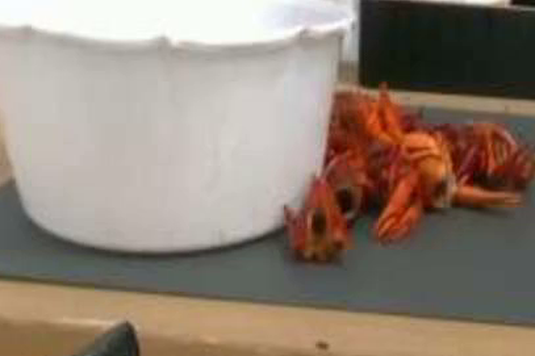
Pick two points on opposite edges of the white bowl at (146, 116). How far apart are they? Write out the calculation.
Physical size ≈ 17.5 cm
Opposite edges: (0, 116), (327, 116)
Size in the image = 327 - 0 = 327 px
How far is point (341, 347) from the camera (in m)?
0.29
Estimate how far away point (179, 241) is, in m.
0.34
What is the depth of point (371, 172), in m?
0.41
